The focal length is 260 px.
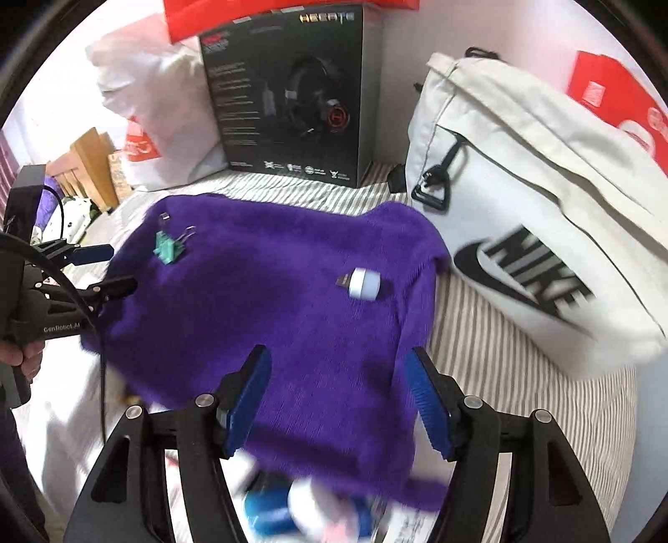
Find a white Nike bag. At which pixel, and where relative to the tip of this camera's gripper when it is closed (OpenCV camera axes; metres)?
(542, 208), offset (0.144, -0.090, 0.006)

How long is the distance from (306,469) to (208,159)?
16.22 inches

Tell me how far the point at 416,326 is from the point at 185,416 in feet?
0.504

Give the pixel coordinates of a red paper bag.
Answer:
(617, 96)

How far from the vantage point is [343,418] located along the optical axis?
0.165 meters

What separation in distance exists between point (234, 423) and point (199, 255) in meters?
0.236

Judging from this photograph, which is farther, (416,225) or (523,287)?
(416,225)

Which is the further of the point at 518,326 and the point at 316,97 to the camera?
the point at 316,97

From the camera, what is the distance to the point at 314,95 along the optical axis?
0.224 meters

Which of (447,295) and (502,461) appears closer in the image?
(502,461)

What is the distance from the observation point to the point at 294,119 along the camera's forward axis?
257 mm

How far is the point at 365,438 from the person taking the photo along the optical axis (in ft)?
0.505

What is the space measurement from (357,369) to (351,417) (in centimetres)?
3.7

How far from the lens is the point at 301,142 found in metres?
0.283

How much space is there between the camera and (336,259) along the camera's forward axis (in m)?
0.242

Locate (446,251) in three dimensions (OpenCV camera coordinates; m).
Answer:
(0.092, -0.028, 0.206)

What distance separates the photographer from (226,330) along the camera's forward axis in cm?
20.4

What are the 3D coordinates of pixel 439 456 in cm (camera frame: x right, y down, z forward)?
(7.2, 12.5, 14.6)

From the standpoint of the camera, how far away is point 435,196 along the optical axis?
0.637ft
